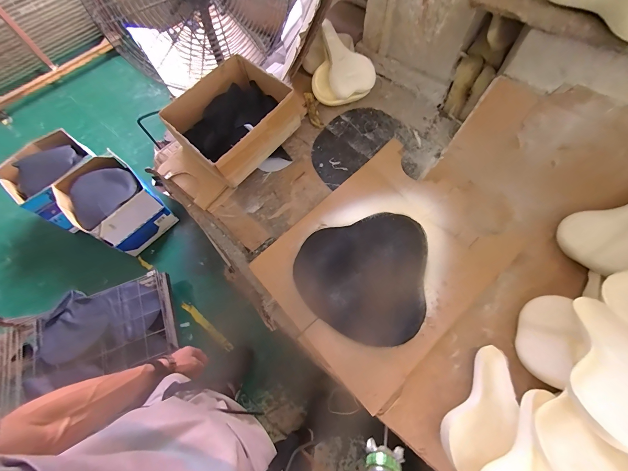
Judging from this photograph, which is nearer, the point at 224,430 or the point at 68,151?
the point at 224,430

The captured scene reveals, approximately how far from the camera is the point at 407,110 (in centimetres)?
90.0

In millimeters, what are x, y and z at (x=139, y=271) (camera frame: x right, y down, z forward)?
(-1292, 268, 1984)

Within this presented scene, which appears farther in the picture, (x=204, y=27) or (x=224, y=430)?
(x=204, y=27)

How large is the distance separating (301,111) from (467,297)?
76.9 cm

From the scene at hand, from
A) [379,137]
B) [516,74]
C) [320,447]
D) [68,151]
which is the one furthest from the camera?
[68,151]

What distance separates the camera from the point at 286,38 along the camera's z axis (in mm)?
1081

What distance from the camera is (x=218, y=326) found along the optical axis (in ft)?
4.808

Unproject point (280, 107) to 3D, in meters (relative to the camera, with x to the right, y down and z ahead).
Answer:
(-0.095, -0.366, 0.765)

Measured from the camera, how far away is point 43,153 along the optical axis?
5.413 feet

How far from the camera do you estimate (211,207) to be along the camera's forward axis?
847mm

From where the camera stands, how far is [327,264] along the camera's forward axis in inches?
29.34

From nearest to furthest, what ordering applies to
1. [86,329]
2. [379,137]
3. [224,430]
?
[224,430]
[379,137]
[86,329]

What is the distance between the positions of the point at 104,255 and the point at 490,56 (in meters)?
2.488

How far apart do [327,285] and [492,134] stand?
0.629m

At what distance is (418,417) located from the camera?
1.988 ft

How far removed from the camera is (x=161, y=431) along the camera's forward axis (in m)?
0.366

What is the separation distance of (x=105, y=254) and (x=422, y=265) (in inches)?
87.60

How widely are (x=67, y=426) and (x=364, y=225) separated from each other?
695mm

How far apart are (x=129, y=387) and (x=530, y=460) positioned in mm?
747

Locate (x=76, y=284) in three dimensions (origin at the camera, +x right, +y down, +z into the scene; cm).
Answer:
(-170.7, 35.0, 193.1)

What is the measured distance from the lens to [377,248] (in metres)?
0.744
